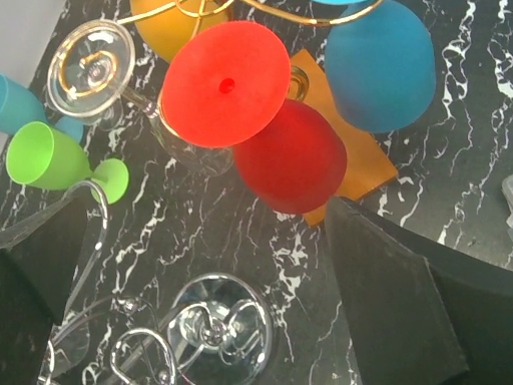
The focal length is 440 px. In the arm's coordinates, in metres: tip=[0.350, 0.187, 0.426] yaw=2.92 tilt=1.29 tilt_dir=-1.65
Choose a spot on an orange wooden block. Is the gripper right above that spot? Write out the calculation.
Orange wooden block: at (370, 171)
Going straight down, the gripper lands at: (365, 285)
Gap right in the image ≈ 0.025 m
Gap up in the image ≈ 0.125 m
Image right, in the arm's axes = (cos(yaw), sin(yaw)) = (cos(2.92), sin(2.92)) = (-0.976, 0.220)
Image up, in the arm's axes = (-sin(yaw), cos(yaw)) = (-0.220, -0.976)
Move = gap right × image right + gap up × image up = 0.025 × (-0.976, 0.220) + 0.125 × (-0.220, -0.976) = (-0.052, -0.116) m
New position = tip + move = (0.350, 0.187) + (-0.052, -0.116) = (0.298, 0.071) m
Distance to move = √((-0.052)² + (-0.116)²) = 0.127 m
Lined up (within 0.02 m)? 0.127 ≥ 0.02, so no
